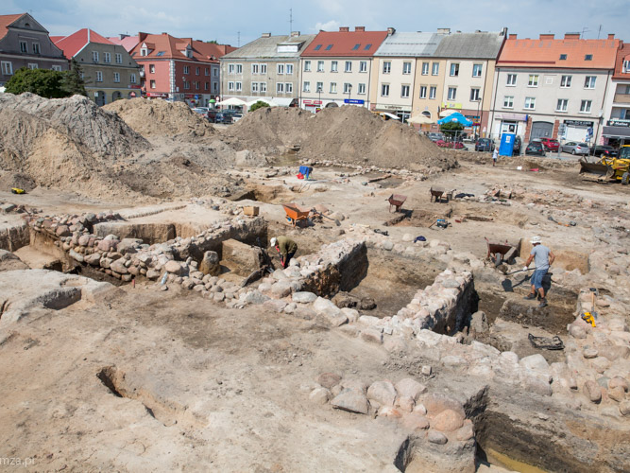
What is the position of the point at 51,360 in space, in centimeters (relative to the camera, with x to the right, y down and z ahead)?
(-345, 162, 611)

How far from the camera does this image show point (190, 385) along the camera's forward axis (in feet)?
18.7

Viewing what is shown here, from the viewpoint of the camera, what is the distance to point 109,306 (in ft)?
25.7

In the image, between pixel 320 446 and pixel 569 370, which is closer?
pixel 320 446

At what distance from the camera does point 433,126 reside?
42833mm

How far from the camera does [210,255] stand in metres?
10.8

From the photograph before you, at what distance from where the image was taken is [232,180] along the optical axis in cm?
1933

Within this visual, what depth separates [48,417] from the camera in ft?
16.5

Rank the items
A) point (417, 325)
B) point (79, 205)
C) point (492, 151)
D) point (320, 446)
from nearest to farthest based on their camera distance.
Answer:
point (320, 446)
point (417, 325)
point (79, 205)
point (492, 151)

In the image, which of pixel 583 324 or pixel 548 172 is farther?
pixel 548 172

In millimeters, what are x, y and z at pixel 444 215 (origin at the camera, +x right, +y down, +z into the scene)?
(4383, -720, 15816)

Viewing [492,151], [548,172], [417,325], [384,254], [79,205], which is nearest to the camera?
[417,325]

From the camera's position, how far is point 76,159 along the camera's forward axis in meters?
16.0

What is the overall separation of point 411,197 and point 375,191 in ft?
5.28

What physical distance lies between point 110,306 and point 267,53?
1913 inches

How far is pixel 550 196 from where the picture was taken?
19.2 m

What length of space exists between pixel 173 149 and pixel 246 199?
5.98 meters

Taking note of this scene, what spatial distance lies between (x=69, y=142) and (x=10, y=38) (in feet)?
116

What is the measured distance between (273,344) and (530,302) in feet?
20.5

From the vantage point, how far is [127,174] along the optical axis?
17.0 m

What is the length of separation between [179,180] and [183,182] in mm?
171

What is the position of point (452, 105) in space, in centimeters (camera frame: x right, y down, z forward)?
(1249, -1185, 4230)

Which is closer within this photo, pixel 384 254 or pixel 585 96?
pixel 384 254
